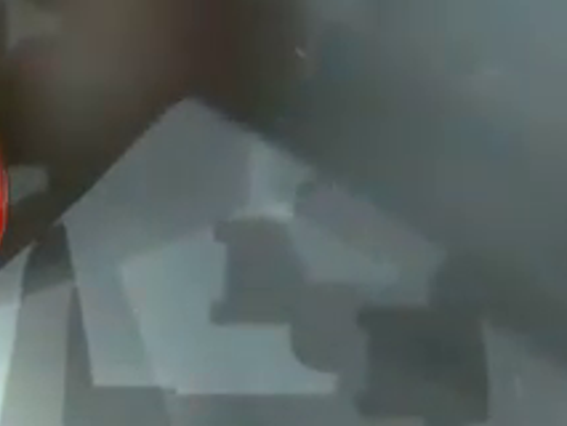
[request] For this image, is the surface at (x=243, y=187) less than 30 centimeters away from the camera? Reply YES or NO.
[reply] YES
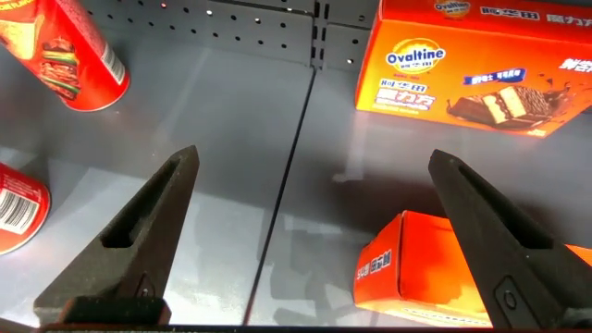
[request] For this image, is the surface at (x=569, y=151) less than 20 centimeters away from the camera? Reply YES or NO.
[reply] NO
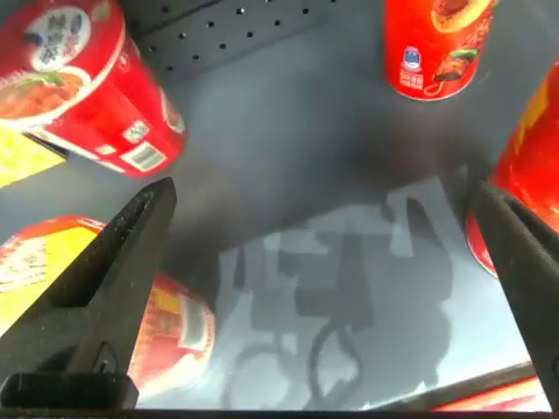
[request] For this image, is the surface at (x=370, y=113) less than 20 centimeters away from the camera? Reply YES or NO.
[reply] NO
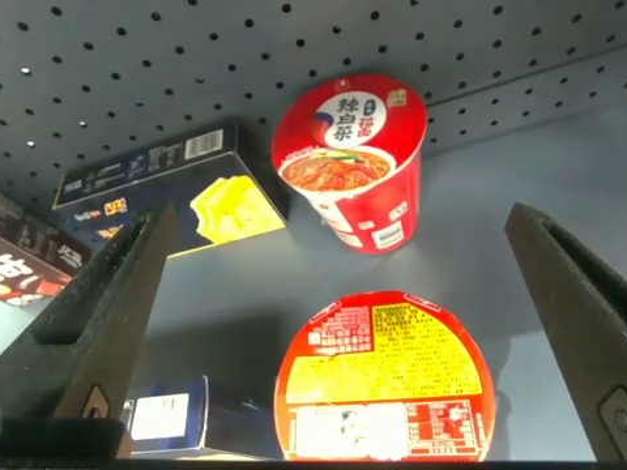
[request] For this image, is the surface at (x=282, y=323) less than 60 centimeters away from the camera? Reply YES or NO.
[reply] YES
